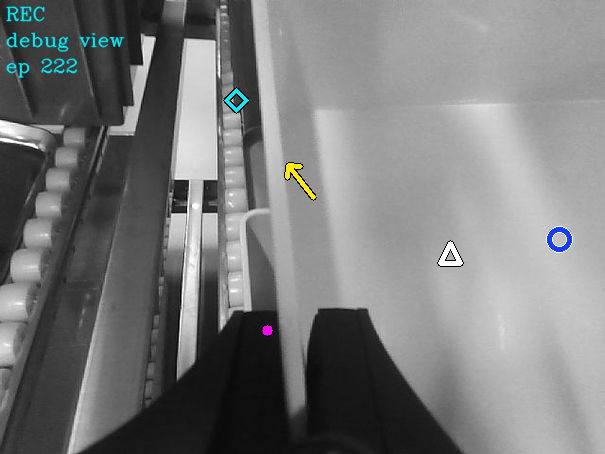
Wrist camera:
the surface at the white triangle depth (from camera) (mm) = 210
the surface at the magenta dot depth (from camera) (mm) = 101
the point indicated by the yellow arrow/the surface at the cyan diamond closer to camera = point indicated by the yellow arrow
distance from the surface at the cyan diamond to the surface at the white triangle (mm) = 385
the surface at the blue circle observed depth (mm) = 212
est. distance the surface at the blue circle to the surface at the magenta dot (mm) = 168
